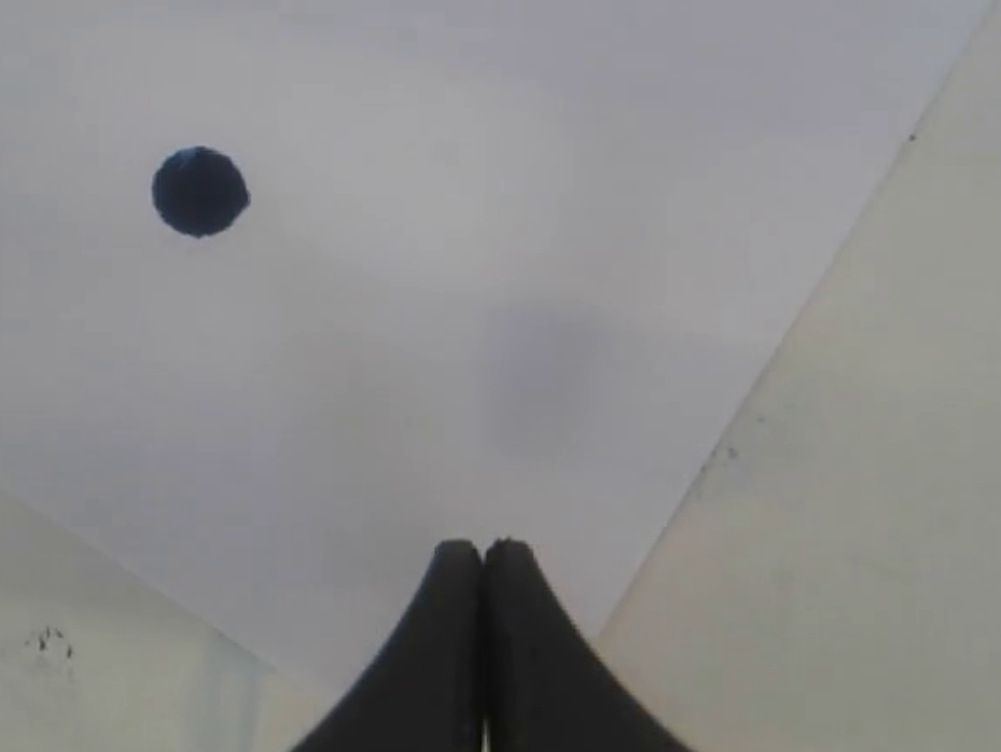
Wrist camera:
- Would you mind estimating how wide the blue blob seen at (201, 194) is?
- 1.6 cm
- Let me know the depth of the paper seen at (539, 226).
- 15.3 cm
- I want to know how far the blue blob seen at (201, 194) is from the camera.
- 15.0 cm
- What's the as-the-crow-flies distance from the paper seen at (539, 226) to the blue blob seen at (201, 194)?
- 6.0 cm
